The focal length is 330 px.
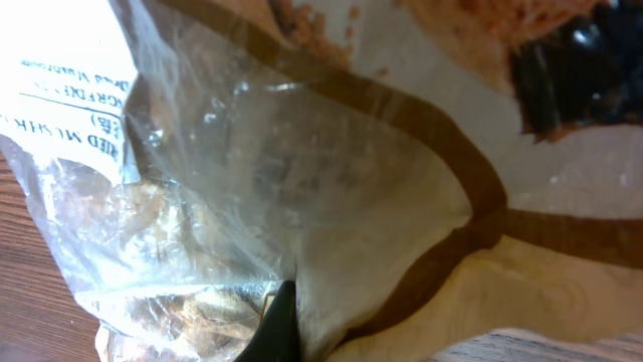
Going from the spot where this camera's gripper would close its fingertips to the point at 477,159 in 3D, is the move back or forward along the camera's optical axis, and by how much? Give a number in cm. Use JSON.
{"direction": "back", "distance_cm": 2.3}

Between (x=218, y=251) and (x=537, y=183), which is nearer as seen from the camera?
(x=537, y=183)

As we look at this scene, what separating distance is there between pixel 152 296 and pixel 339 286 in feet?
0.260

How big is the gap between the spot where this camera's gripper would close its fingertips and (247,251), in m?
0.025

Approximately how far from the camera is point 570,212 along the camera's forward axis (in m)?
0.071

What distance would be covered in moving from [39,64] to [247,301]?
9.4cm

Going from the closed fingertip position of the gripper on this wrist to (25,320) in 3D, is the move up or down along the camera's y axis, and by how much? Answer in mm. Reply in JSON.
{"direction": "down", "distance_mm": 44}

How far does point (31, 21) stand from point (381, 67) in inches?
3.79

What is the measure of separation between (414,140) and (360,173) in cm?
1.5

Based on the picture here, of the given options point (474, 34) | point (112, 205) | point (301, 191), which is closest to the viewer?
point (474, 34)

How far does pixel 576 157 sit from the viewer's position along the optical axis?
0.066 meters

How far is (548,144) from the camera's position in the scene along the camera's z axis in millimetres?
66

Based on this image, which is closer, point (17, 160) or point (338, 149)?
point (338, 149)

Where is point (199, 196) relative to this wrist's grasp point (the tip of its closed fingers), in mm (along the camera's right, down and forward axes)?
(-35, -30, 1)

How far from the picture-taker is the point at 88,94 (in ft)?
0.306

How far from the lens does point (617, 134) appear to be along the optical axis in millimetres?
63

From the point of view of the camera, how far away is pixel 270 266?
0.326ft

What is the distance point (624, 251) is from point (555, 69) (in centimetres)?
4.3

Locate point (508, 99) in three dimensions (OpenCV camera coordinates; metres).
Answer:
(0.038, -0.016, 0.065)

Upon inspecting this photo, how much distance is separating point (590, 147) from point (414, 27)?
0.042 meters

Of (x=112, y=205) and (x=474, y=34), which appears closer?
(x=474, y=34)

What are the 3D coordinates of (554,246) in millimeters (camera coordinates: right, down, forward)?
(54, 16, 74)

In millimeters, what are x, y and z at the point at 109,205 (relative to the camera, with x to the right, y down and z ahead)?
(-71, 9, 110)

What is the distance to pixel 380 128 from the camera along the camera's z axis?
76mm

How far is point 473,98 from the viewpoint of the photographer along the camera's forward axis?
67mm

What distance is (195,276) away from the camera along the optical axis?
0.109m

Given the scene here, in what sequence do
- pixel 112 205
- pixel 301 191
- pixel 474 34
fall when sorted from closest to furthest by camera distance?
1. pixel 474 34
2. pixel 301 191
3. pixel 112 205
